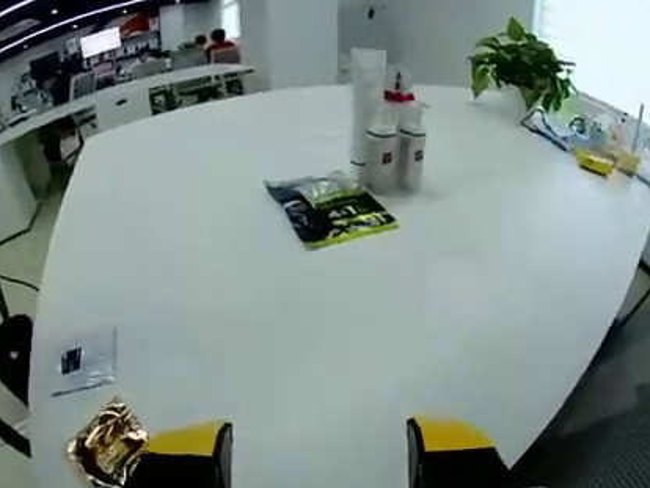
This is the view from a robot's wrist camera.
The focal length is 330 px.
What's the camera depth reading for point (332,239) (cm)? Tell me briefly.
Judging by eye, point (332,239) is 34.5 cm from the camera.
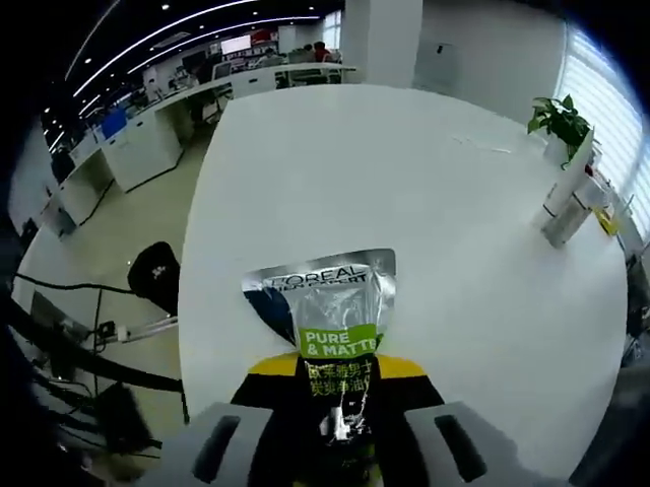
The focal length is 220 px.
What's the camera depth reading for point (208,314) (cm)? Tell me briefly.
Judging by eye, point (208,314) is 13.7 cm from the camera.
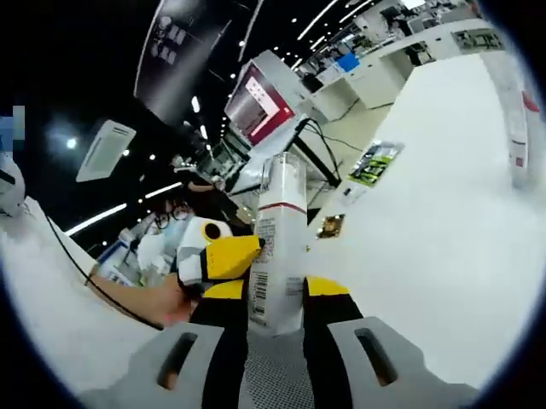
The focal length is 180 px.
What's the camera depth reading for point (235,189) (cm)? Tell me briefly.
Judging by eye, point (235,189) is 60.6 cm from the camera.
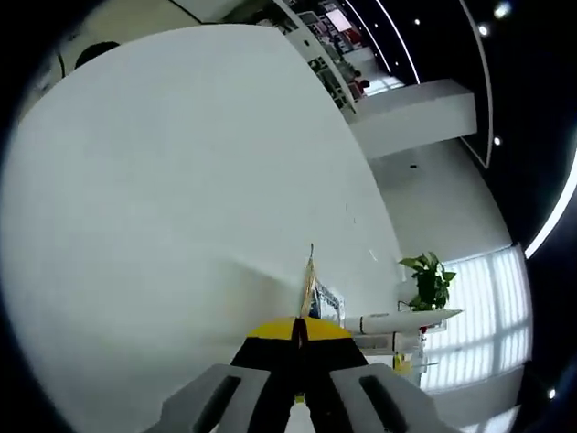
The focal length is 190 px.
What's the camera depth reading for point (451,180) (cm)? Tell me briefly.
Judging by eye, point (451,180) is 221.4 cm from the camera.
